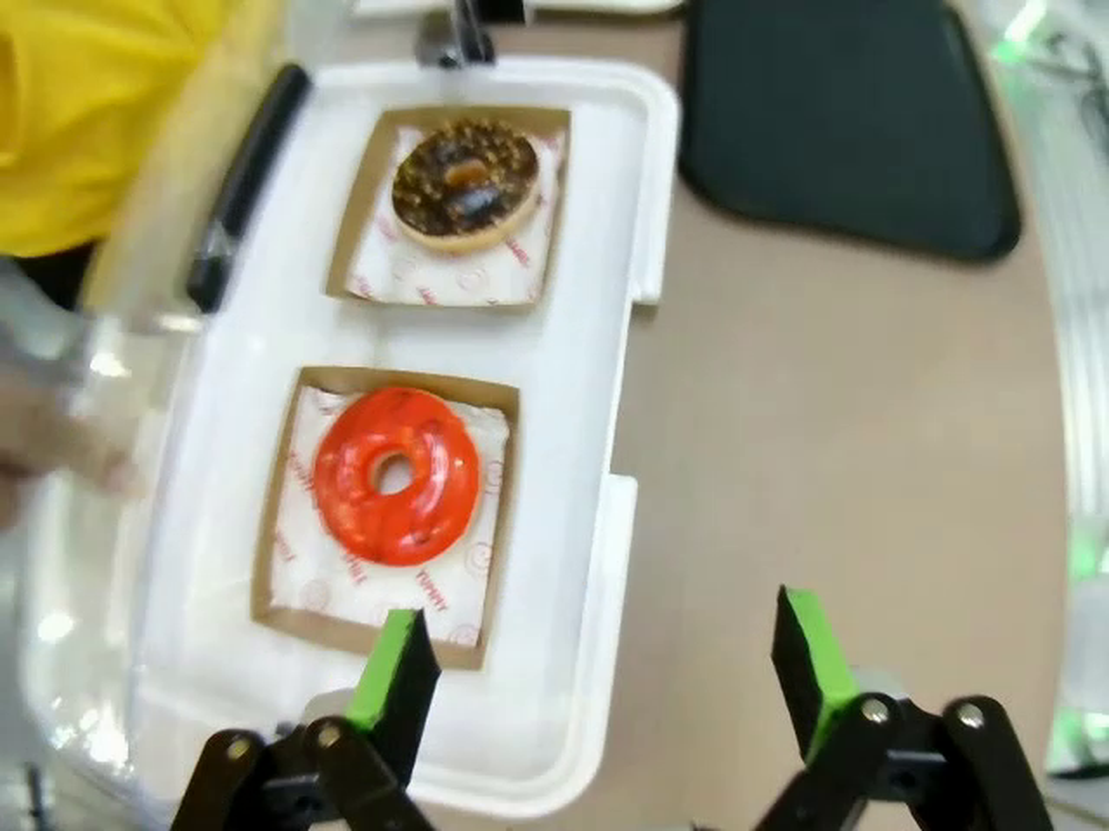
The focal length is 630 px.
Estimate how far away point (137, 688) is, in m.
0.305
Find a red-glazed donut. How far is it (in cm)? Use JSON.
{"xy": [390, 528], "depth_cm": 30.2}
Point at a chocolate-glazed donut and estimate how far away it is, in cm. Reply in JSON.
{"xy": [468, 182], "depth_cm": 35.9}
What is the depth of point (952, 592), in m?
0.307
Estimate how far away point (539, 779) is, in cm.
28.2
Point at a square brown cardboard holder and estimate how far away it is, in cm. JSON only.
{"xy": [333, 632], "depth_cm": 30.7}
